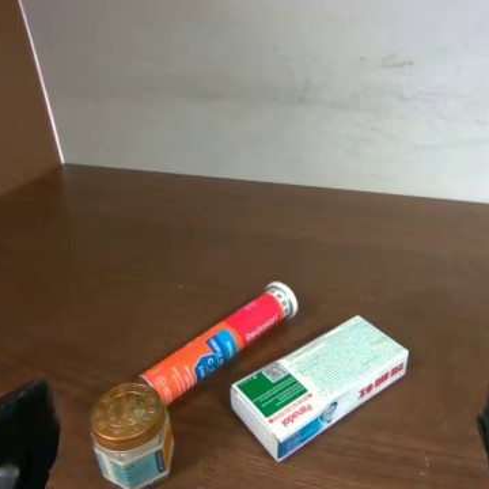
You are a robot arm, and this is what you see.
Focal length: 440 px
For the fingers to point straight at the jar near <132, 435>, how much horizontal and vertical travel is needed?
Left by 7.3 cm, then down by 11.8 cm.
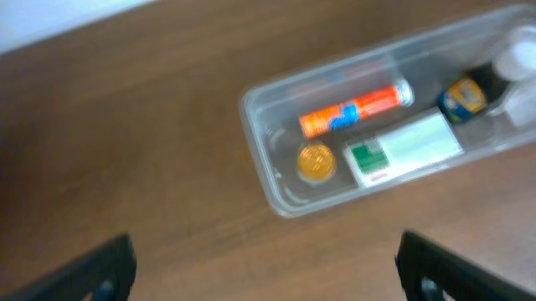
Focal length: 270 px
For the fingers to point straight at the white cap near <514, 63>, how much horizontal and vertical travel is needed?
Right by 23.0 cm, then up by 3.5 cm.
